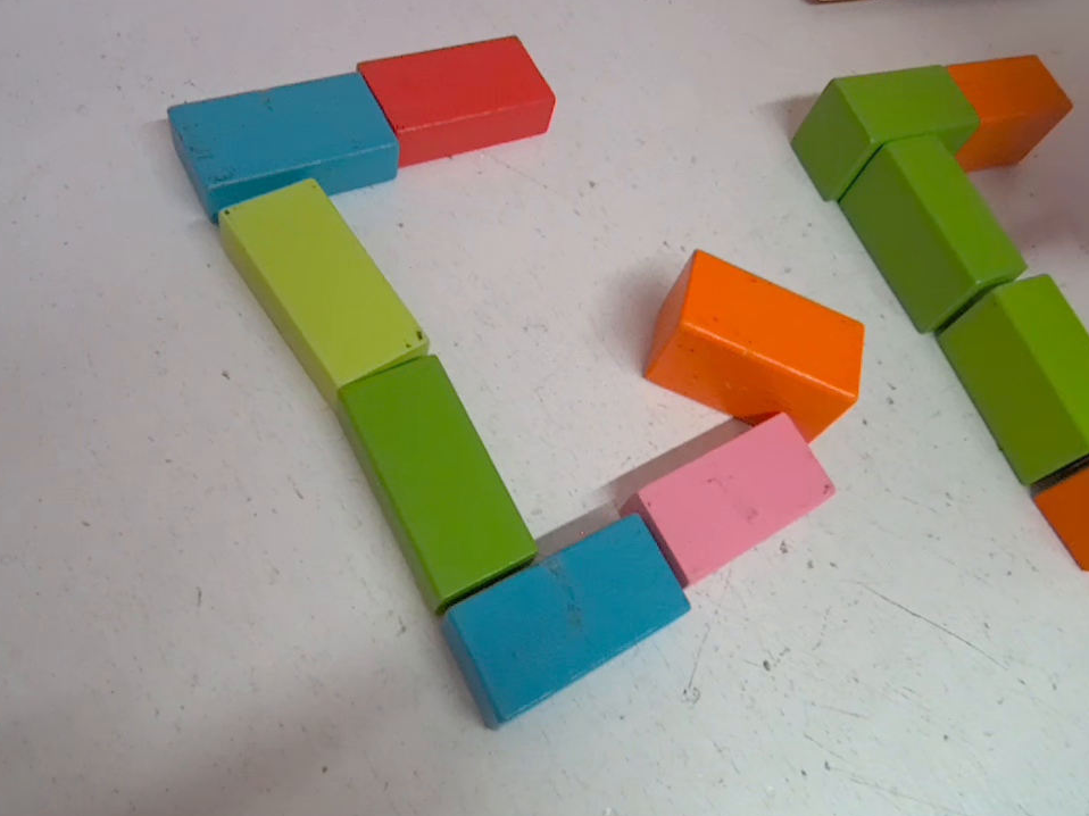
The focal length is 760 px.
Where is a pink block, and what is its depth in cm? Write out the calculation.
Pixel: (731, 493)
Endpoints: (705, 455), (761, 543)
Size in the image = √((761 − 705)² + (543 − 455)²) = 104 px
True size ≈ 2.8 cm
Distance = focal length × true size / size in the image = 760 × 2.8 / 104 = 20.5 cm
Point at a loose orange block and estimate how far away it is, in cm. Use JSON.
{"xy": [756, 344], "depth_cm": 22.5}
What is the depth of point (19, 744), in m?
0.165
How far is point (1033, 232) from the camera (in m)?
0.330
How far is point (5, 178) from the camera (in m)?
0.213
